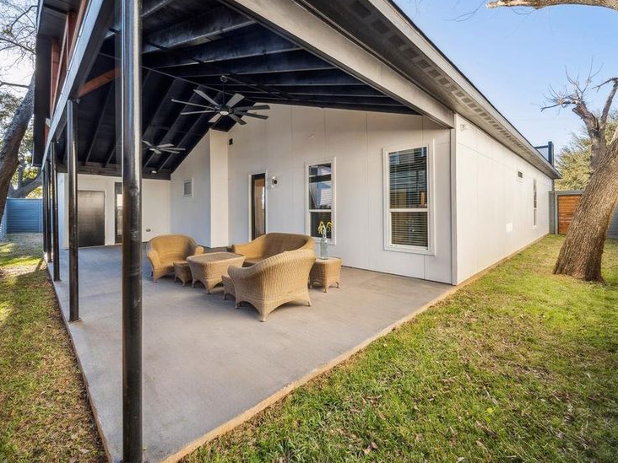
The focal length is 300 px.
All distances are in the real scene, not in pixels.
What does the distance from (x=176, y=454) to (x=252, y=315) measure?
208 cm

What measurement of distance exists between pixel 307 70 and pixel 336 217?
10.5 feet

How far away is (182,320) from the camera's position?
3520 mm

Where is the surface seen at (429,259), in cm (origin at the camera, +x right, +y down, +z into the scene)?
(220, 51, 542)

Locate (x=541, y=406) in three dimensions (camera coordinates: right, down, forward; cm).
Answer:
(165, 125, 209)

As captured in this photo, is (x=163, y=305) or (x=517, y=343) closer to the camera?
(x=517, y=343)

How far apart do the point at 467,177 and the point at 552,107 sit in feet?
44.1

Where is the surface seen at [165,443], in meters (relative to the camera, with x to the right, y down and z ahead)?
(-0.81, 1.20, 1.66)

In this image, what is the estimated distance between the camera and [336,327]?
329 centimetres

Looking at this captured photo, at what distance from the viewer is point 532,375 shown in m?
2.48

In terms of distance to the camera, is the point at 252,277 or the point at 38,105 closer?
the point at 252,277

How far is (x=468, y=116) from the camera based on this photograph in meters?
5.36

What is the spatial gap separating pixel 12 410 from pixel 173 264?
3.39 meters

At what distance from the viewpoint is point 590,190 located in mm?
5494

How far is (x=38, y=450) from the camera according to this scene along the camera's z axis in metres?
1.70

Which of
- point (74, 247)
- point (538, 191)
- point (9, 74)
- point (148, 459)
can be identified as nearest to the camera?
point (148, 459)

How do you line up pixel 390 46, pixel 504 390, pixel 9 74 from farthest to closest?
pixel 9 74
pixel 390 46
pixel 504 390

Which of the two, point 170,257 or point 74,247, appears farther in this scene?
point 170,257

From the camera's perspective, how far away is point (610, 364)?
262 cm

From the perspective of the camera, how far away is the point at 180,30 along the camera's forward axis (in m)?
3.78

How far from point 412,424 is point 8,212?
74.7ft

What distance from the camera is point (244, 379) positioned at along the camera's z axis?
227 cm

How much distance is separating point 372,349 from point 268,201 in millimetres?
5995
